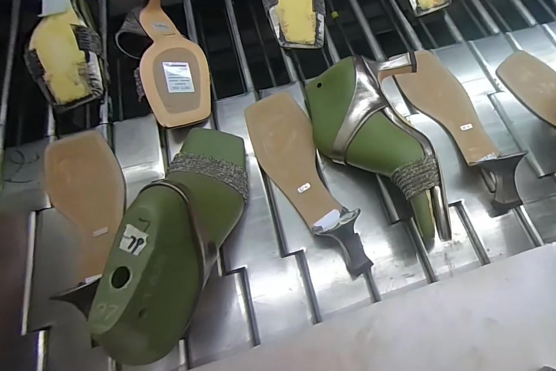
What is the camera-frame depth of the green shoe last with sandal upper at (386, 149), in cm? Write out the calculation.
Edges: (384, 61), (428, 249)
True span across the line of sight ≈ 21.5 cm
Span in pixels = √((428 − 384)² + (249 − 61)²) = 193 px
Focal length ≈ 320 px
Depth = focal length × true span ÷ span in pixels = 320 × 21.5 ÷ 193 = 35.6 cm
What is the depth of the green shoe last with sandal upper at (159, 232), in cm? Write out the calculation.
Edges: (224, 131), (112, 358)
True span across the line of sight ≈ 23.6 cm
Span in pixels = √((224 − 112)² + (358 − 131)²) = 253 px
Depth = focal length × true span ÷ span in pixels = 320 × 23.6 ÷ 253 = 29.8 cm
